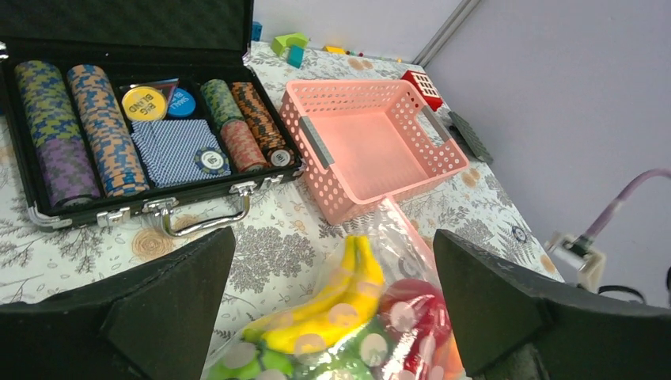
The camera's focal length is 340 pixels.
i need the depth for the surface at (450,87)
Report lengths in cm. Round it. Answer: It's about 91 centimeters away.
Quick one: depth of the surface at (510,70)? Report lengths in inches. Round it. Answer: It's roughly 31 inches from the lens.
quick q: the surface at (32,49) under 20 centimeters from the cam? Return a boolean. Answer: false
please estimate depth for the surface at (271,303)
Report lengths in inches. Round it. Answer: It's about 15 inches away.
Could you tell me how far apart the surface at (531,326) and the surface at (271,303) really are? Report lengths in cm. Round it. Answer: Around 35 centimeters, point to point.
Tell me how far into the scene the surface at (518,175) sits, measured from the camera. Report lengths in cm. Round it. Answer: The depth is 80 centimeters.
